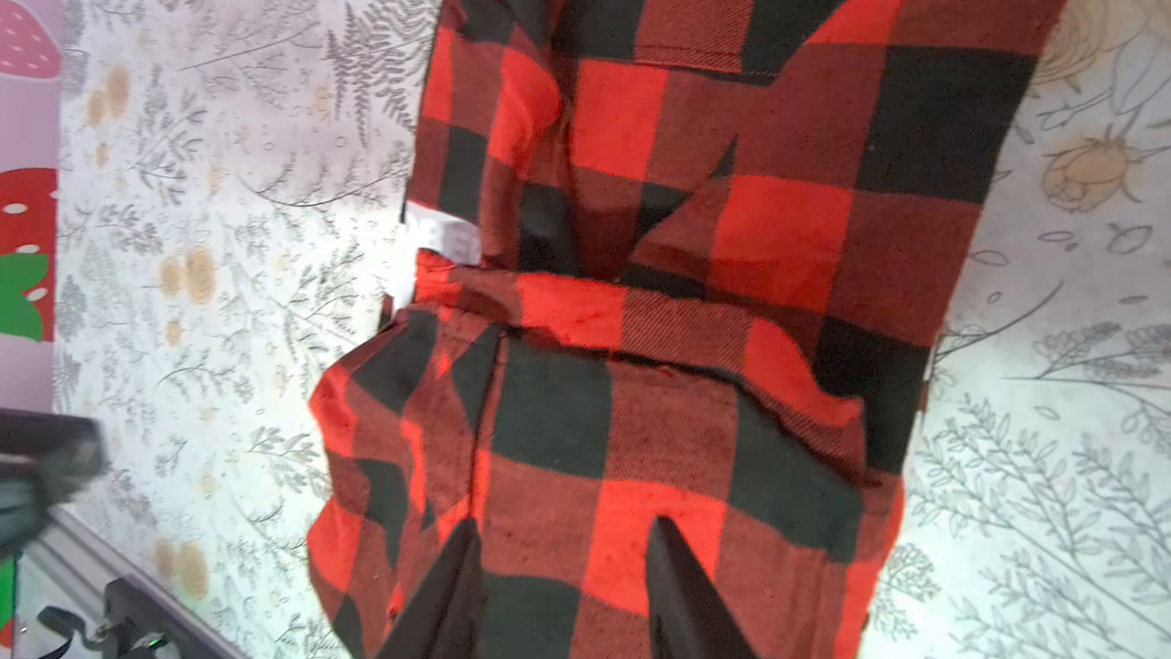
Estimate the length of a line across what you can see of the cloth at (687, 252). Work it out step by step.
Physical span ≈ 20.5 cm
Edge pixels: (408, 193), (944, 307)
Span in the image = sqrt((944 - 408)^2 + (307 - 193)^2) = 548 px
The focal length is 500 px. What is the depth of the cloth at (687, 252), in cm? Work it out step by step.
Distance from the camera = focal length * physical span / span in the image = 500 * 20.5 / 548 = 18.7 cm
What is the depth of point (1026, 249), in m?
0.149
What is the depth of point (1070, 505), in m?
0.145
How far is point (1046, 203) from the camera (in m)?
0.147
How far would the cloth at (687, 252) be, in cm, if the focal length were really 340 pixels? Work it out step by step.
Distance from the camera = focal length * physical span / span in the image = 340 * 20.5 / 548 = 12.7 cm
